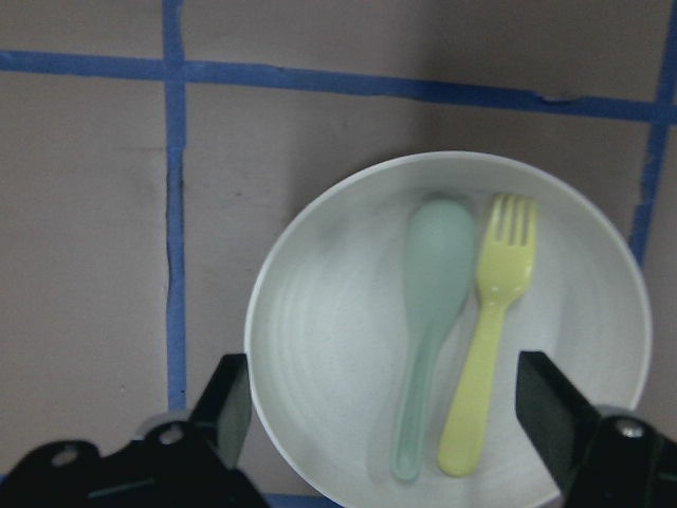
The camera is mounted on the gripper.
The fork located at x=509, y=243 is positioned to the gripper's right.
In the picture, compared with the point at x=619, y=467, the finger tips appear higher.
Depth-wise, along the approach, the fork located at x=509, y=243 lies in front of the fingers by 9.0 centimetres.
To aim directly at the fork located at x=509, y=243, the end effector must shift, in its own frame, up.
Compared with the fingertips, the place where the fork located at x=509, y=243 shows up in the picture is higher.
